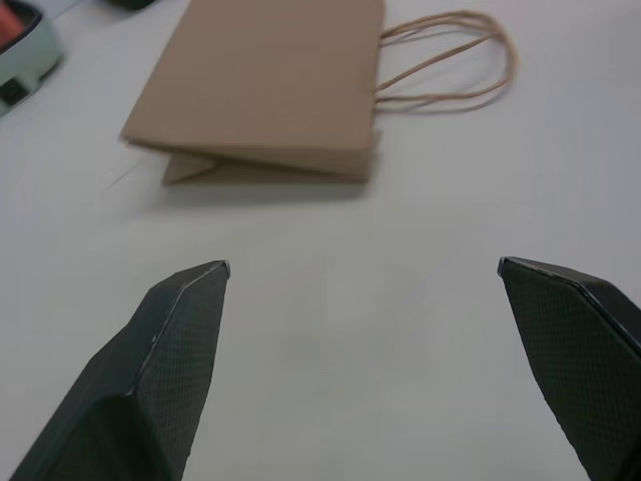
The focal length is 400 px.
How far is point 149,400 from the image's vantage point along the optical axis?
58mm

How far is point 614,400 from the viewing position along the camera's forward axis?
0.062 m

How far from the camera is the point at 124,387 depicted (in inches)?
2.16

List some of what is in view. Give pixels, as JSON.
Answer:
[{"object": "bag", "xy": [262, 90]}]

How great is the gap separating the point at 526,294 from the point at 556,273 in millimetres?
11

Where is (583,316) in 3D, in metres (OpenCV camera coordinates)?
(0.047, 0.013, 0.069)

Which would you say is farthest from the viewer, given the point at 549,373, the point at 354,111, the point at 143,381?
the point at 354,111

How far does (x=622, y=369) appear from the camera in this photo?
6.0 centimetres

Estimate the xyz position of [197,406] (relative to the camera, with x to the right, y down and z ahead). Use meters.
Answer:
(-0.022, 0.031, 0.075)

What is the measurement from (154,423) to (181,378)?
0.033 feet

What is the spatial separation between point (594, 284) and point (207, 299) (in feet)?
0.246

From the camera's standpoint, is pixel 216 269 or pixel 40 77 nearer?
pixel 216 269

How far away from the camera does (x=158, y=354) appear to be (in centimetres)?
6.1

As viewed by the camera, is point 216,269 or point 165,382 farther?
point 216,269

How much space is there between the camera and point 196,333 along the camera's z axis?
0.252 ft

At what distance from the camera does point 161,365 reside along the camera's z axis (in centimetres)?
6.2

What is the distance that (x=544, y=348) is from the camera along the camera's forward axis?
8.2 centimetres
